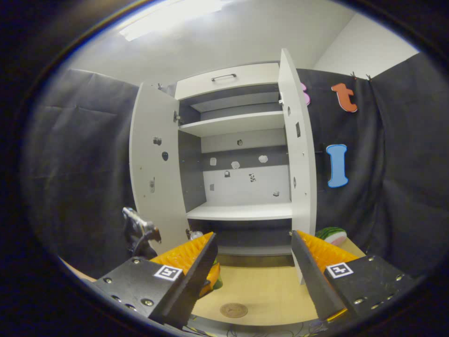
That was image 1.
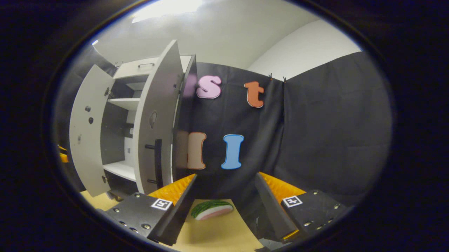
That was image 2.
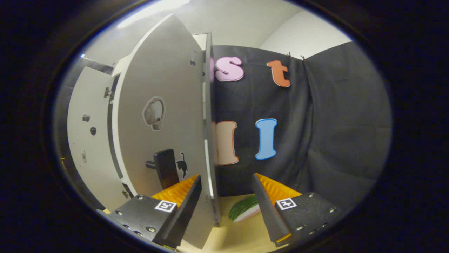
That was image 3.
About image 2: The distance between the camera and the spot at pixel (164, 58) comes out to eight inches.
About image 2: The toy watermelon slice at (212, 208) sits twenty-one inches from the camera.
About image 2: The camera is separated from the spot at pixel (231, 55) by seventy-one inches.
